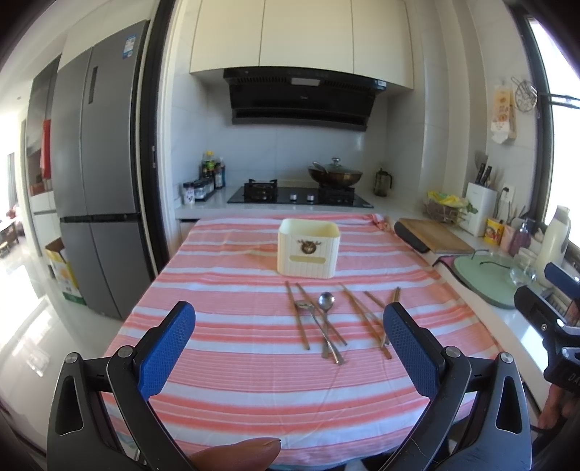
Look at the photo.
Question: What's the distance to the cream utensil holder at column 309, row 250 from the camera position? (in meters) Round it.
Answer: It's 0.57 m away.

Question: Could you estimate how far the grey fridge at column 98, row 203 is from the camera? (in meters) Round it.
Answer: 0.87 m.

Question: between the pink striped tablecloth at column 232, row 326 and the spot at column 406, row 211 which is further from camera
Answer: The spot at column 406, row 211.

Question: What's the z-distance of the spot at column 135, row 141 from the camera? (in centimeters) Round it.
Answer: About 76 cm.

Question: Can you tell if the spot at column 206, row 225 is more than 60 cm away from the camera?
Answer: yes

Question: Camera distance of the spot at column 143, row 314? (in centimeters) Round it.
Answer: About 42 cm.

